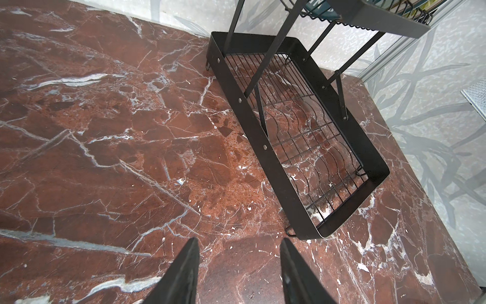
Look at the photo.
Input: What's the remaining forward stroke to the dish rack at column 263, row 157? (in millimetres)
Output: roughly 203 millimetres
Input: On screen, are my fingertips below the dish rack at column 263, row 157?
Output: yep
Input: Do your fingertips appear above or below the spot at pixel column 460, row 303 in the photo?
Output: above
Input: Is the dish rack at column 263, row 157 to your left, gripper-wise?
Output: nope
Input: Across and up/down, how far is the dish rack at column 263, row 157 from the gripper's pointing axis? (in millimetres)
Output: 38 millimetres right, 59 millimetres down
